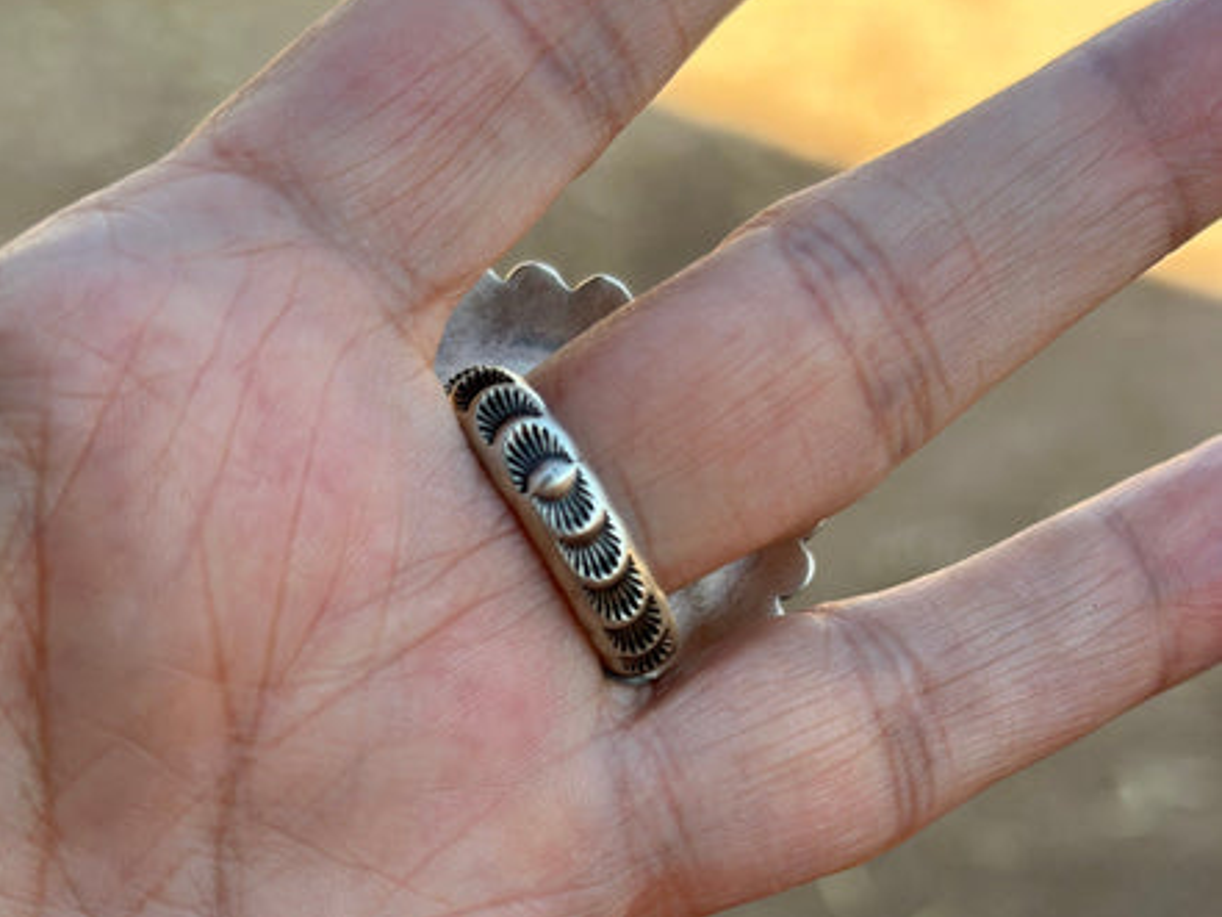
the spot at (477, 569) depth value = 0.198 meters.
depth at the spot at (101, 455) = 0.190 meters.
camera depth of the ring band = 0.195 meters.
